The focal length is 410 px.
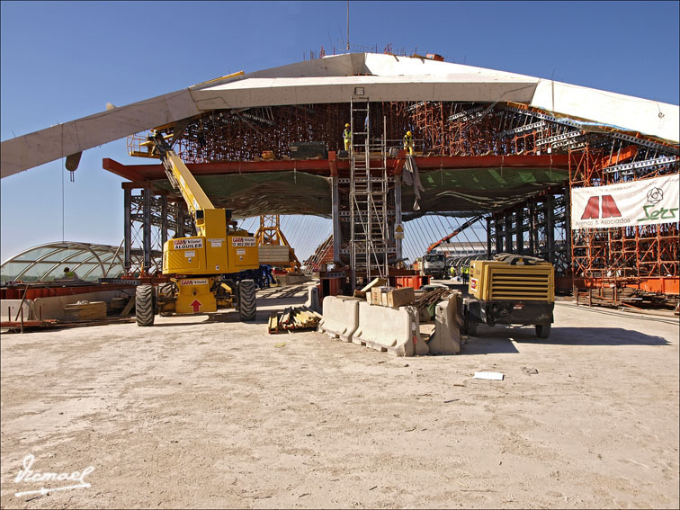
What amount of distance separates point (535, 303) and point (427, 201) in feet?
69.2

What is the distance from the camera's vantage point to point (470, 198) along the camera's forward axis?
28359 mm

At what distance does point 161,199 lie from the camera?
88.7ft

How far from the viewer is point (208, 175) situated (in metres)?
23.8

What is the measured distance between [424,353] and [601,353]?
343cm

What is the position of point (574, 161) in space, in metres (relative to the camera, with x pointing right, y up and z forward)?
(12.74, 5.09, 22.25)

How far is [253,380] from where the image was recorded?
682 cm

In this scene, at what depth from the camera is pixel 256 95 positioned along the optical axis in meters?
24.4

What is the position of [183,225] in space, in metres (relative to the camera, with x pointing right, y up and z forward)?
(-11.54, 2.19, 30.25)

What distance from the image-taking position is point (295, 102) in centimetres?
2442

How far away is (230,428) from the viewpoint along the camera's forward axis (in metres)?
4.75

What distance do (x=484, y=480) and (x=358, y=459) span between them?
116 centimetres

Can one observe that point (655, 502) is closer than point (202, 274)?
Yes

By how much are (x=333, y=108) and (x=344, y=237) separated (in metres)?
14.3

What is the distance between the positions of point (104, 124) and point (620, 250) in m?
26.9

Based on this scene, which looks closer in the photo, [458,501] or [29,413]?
[458,501]

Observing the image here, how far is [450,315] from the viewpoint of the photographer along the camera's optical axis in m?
8.77

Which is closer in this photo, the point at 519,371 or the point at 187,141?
the point at 519,371

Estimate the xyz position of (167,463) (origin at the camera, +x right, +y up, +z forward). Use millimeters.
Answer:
(-1640, -1986, 3895)

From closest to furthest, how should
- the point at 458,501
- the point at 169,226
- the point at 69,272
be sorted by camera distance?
the point at 458,501 → the point at 69,272 → the point at 169,226

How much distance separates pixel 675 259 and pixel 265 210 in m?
26.9

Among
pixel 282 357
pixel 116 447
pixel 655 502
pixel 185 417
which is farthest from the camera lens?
pixel 282 357

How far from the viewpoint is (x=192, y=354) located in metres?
8.98
